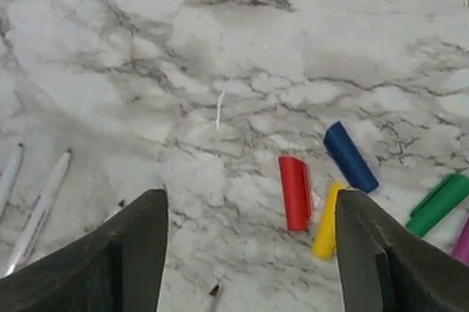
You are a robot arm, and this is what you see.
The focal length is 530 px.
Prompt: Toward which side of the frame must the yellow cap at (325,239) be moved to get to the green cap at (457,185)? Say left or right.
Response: right

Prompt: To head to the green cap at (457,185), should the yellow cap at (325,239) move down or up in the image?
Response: up

